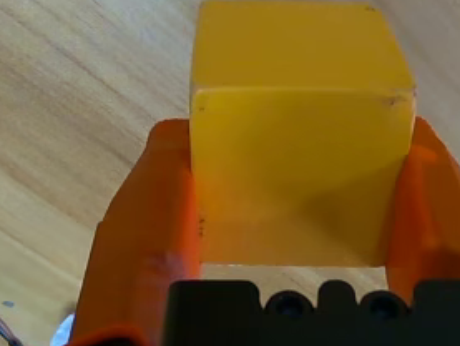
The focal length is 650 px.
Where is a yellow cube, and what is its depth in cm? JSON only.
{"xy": [301, 120], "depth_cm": 11.8}
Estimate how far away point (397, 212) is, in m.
0.126
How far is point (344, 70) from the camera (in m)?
0.120
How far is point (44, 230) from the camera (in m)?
0.214
